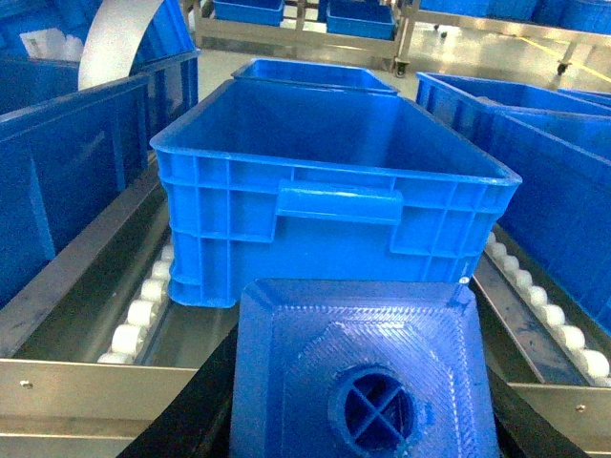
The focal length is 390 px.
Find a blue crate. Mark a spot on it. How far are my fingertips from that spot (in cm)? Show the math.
Where the fingertips would meet: pixel (347, 324), depth ≈ 10.0 cm
Blue crate: pixel (369, 367), depth ≈ 6.2 cm
Forward = object depth − fingertip depth = 6.2 − 10.0 = -3.8 cm
Right of the fingertips ≈ 0.0 cm
Down from the fingertips ≈ -0.1 cm
Distance = √(forward² + right² + down²) = √((-3.8)² + 0.0² + (-0.1)²) = 3.8 cm
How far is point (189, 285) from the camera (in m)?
0.37
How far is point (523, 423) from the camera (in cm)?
6.5
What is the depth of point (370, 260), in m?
0.36
